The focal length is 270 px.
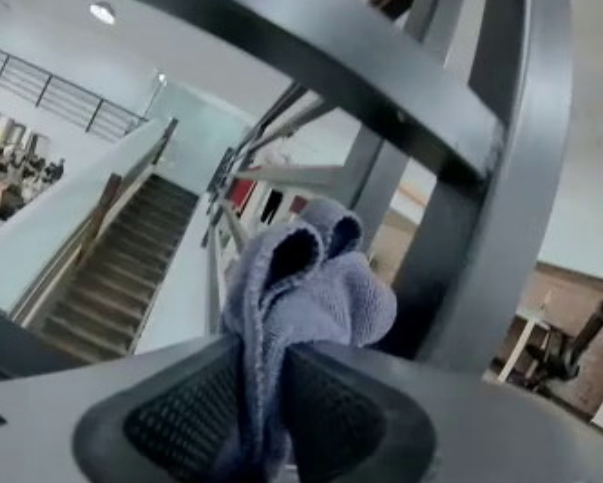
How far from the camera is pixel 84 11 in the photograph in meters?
3.583

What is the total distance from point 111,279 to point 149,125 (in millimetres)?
2629

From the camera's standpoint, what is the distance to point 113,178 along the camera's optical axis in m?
3.323

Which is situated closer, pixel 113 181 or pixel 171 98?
pixel 113 181

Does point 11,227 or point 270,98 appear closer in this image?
point 11,227

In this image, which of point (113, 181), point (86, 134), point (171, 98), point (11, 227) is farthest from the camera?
point (171, 98)

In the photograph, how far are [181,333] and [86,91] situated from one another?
21.761 ft

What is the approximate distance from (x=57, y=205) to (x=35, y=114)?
14.835ft

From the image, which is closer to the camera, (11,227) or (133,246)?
(11,227)

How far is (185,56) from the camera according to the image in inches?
189.56

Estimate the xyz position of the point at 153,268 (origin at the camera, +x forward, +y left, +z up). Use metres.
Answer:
(3.958, 2.329, -0.487)

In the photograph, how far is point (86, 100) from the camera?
4414mm

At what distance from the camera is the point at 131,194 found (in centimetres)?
442.3

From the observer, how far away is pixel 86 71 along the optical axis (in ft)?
14.049

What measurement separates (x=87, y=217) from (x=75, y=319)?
138.4 centimetres

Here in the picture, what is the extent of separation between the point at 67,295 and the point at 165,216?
2272mm

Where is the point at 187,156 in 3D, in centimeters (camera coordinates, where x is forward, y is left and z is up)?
(666.8, 305.2, 226.5)

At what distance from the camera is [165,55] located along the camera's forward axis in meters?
4.670

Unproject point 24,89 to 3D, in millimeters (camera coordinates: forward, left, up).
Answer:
(3680, 6242, 3293)

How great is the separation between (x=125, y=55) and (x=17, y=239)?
17.627 ft

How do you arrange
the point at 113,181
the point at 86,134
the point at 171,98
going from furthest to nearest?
the point at 171,98 > the point at 86,134 > the point at 113,181

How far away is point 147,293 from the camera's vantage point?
3.679 m

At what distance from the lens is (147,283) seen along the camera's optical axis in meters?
3.769
